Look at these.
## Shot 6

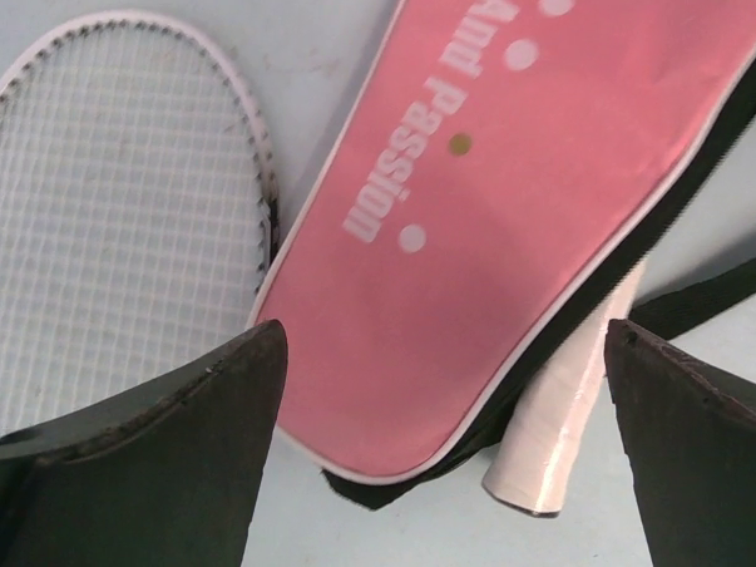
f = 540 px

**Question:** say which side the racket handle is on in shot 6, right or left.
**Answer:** right

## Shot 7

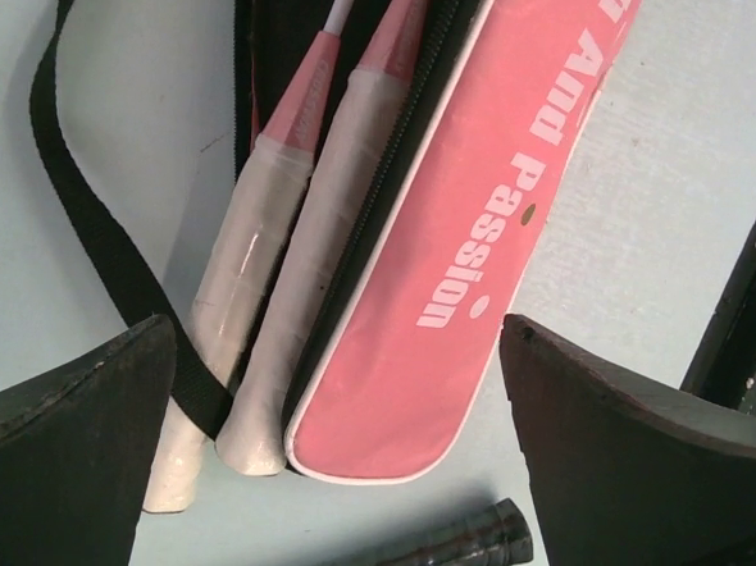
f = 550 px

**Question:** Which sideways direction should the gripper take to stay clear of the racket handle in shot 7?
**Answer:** right

